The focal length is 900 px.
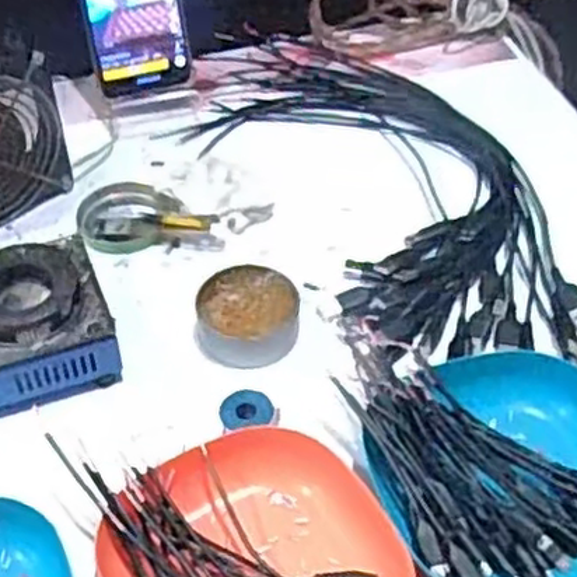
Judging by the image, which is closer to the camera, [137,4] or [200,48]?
[137,4]

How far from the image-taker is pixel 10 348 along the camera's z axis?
508mm

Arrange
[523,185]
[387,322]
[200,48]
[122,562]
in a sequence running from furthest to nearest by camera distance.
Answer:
[200,48]
[523,185]
[387,322]
[122,562]

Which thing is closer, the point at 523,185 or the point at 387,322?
the point at 387,322

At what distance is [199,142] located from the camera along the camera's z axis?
2.294 ft

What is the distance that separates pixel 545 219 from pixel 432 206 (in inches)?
2.91

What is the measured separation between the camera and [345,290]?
0.59 meters

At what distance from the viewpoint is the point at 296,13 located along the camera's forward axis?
0.79 metres

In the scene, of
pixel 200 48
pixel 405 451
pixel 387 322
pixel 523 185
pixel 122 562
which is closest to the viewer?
pixel 122 562

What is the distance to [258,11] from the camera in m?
0.78

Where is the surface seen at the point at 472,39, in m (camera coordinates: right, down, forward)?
(0.152, -0.206, 0.790)

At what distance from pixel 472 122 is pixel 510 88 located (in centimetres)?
6.8

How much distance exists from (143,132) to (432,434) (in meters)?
0.36

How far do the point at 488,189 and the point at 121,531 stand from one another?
356mm

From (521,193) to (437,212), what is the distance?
58 millimetres

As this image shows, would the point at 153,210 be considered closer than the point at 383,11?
Yes

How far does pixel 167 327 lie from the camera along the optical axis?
1.871 feet

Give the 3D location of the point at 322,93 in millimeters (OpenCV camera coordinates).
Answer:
(25, -154, 732)

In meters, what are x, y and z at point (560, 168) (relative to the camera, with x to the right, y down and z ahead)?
(0.190, -0.083, 0.666)

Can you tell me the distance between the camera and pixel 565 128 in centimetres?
70.7

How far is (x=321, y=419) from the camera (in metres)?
0.52

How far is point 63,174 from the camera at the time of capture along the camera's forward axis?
0.65m

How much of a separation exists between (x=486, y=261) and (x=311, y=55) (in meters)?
0.28
